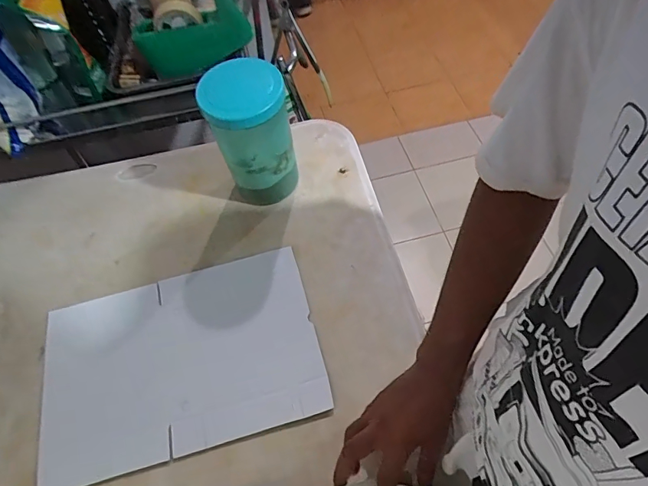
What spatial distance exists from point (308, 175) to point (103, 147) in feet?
1.432

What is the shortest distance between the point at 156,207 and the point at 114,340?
0.219 m

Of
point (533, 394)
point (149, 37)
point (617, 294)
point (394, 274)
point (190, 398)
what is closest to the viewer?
point (617, 294)

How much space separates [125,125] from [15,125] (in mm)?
169

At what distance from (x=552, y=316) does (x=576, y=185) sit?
84 mm

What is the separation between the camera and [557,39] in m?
0.256

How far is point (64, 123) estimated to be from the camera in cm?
77.7

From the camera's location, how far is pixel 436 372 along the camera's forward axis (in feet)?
1.459

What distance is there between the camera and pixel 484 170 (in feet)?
1.216

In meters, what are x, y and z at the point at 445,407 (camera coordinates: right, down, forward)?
(0.122, 0.165, 0.436)

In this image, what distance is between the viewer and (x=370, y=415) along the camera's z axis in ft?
1.458

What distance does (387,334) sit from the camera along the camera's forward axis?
1.828ft

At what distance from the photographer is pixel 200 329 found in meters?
0.570

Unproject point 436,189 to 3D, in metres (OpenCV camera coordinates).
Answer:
(0.402, -0.191, 1.553)

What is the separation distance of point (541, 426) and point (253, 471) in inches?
13.74

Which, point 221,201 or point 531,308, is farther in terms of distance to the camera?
point 221,201

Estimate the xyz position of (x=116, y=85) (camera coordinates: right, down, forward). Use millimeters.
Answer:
(-373, -283, 778)

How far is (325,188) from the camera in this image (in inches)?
27.25

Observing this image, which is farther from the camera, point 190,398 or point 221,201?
point 221,201

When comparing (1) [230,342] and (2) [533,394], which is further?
(1) [230,342]

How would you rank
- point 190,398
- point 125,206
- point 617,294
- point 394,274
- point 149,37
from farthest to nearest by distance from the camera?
point 149,37 > point 125,206 > point 394,274 > point 190,398 > point 617,294

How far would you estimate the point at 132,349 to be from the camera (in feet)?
1.813

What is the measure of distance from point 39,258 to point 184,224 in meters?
0.214
